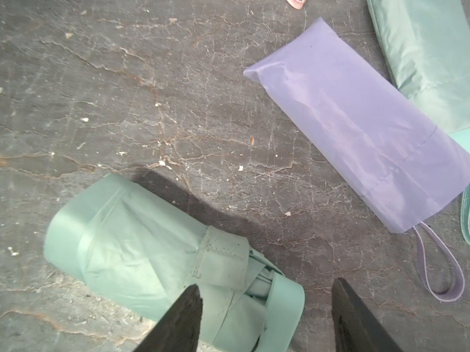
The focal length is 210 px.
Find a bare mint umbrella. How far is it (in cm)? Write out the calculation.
Location: (135, 253)
Opposite edges: (60, 210), (296, 328)
Size in the image = sqrt((296 - 60)^2 + (328 - 210)^2) = 264 px
Real size ≈ 15.4 cm
Depth = focal length * real size / size in the image = 210 * 15.4 / 264 = 12.2 cm
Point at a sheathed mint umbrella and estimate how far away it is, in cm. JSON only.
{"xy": [433, 61], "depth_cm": 17.6}
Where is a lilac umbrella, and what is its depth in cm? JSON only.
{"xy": [359, 128], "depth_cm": 16.1}
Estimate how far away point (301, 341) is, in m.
0.16
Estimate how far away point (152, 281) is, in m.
0.12
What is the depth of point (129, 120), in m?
0.18
